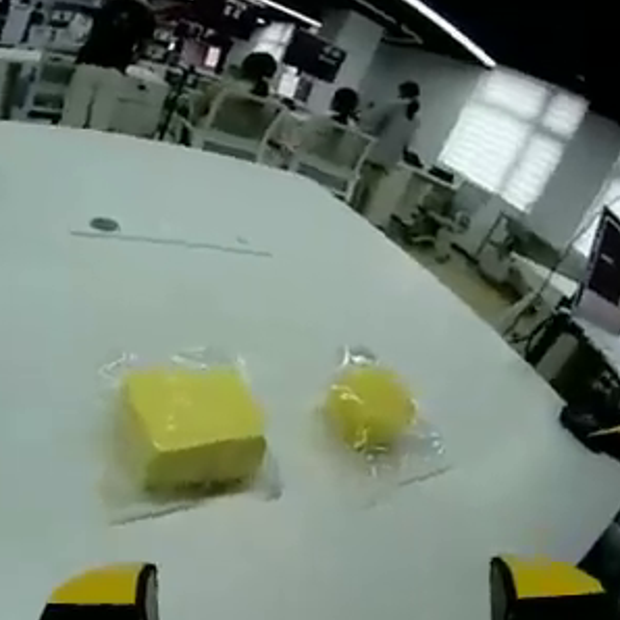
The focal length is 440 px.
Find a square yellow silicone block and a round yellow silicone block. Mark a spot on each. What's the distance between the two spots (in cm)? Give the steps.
Square yellow silicone block: pixel (190, 423), depth ≈ 26.8 cm
Round yellow silicone block: pixel (371, 408), depth ≈ 37.8 cm
Difference across the image ≈ 12.5 cm
Depth difference = 37.8 - 26.8 = 11.0 cm
Distance = sqrt(difference across the image^2 + depth difference^2) = sqrt(12.5^2 + 11.0^2) = 16.7 cm
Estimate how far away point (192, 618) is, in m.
0.206
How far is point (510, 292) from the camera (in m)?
4.615
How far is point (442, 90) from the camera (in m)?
5.151
